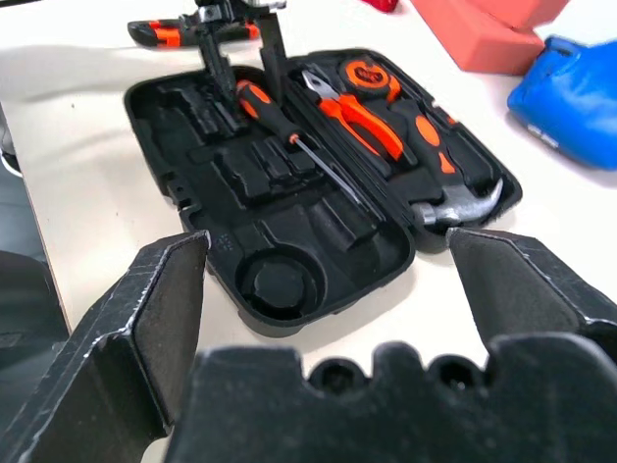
Operator: Is it the case that pixel <524, 101> is closer to the camera than pixel <228, 277>? True or false?
Robot: False
Operator: Determine whether the knife at <162, 34> is positioned at a distance of less than 90 cm from the camera. True or false?
Robot: True
Operator: How far is pixel <271, 107> from where the picture was taken?
Robot: 33.7 cm
Operator: Along the viewing direction, how far away is pixel <503, 220>?
Robot: 35.0 cm
Operator: How far back from the lens is pixel <591, 230>?
Robot: 36.9 cm
Operator: How far is it from pixel <228, 277> over to the knife at <162, 34>?
Robot: 28.4 cm
Operator: is pixel <424, 106> behind pixel <389, 175> depth-wise
True or false?
Robot: True
Operator: How far is pixel <424, 106> away from pixel <524, 101>?
Robot: 11.9 cm
